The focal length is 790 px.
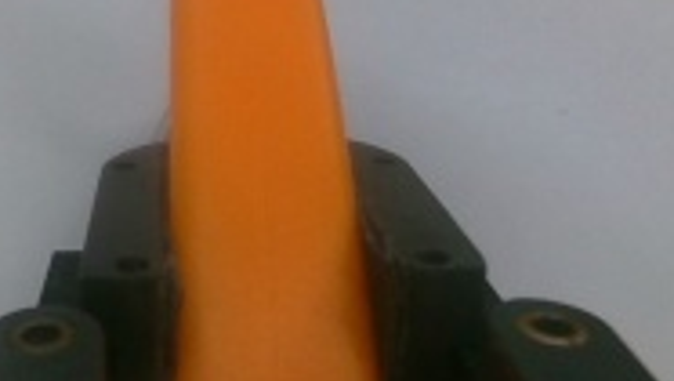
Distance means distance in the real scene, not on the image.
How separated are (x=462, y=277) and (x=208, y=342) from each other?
2.5 cm

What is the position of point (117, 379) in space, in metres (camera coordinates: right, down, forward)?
(-0.021, 0.018, 0.073)

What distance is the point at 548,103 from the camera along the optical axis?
223 mm

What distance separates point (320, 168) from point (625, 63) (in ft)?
0.590

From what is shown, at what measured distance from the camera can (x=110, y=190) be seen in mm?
91

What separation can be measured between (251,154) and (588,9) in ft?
0.641

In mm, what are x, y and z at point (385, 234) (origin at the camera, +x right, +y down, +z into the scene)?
(4, 4, 82)

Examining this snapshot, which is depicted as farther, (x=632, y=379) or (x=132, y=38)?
(x=132, y=38)

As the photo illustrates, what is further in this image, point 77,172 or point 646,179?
point 646,179

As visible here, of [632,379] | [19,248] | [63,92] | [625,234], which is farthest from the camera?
[625,234]

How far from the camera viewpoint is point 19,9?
188 mm

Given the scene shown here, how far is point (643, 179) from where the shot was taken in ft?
0.708

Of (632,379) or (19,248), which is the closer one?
(632,379)

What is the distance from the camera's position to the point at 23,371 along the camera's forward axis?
0.061m

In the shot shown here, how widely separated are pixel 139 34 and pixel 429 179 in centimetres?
8.0

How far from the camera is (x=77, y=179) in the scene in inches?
6.51

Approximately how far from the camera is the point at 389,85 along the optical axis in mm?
210

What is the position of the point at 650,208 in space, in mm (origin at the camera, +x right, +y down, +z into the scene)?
(74, 4, 211)

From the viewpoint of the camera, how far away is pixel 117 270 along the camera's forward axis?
2.89 inches

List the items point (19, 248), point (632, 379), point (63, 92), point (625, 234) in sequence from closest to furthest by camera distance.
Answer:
point (632, 379) → point (19, 248) → point (63, 92) → point (625, 234)

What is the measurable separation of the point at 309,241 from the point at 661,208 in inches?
6.01

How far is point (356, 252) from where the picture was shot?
0.277ft
